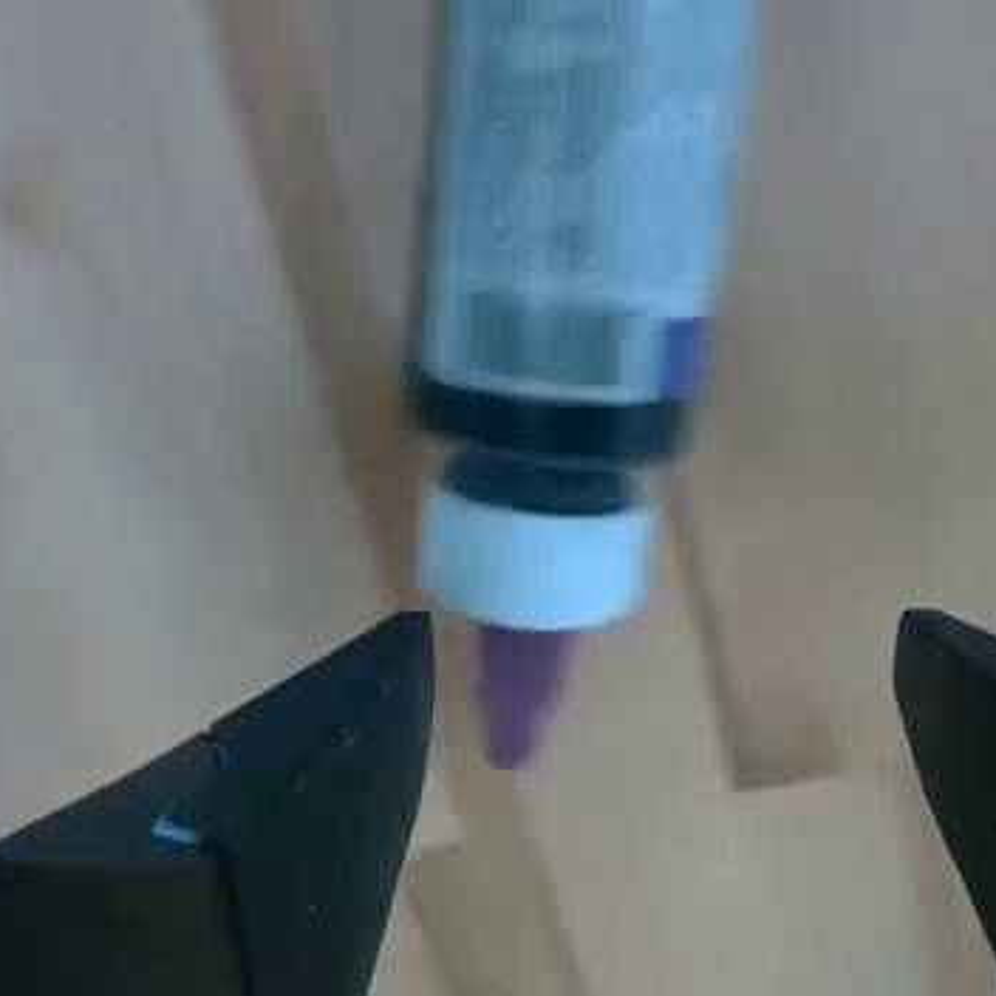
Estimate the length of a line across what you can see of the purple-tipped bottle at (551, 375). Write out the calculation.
Physical size ≈ 3.1 cm
Edges: (412, 362), (696, 390)
Size in pixels = √((696 - 412)² + (390 - 362)²) = 285 px
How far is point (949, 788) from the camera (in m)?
0.09
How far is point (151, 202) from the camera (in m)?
0.12
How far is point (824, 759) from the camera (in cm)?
14.2
